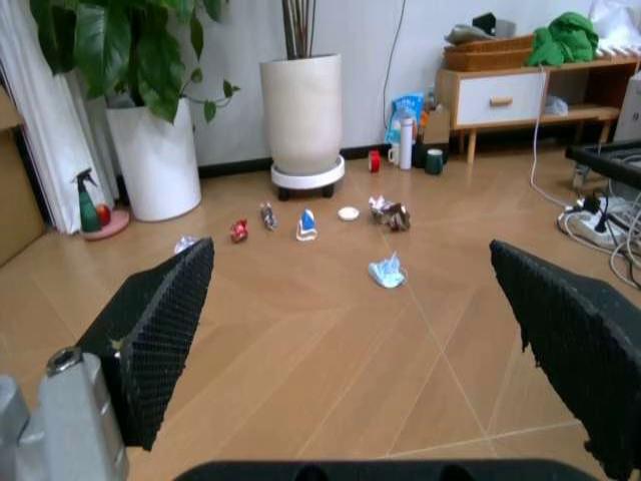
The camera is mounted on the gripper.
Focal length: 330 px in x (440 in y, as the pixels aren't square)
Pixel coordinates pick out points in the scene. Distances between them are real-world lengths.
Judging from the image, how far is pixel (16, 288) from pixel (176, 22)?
118.7 cm

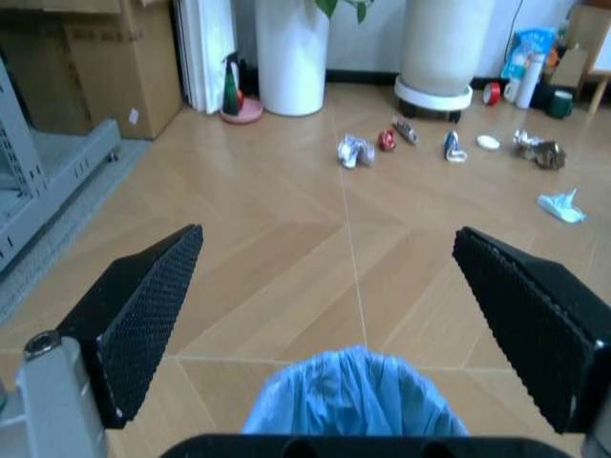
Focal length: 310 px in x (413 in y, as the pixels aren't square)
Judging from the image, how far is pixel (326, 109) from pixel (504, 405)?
127.7 cm

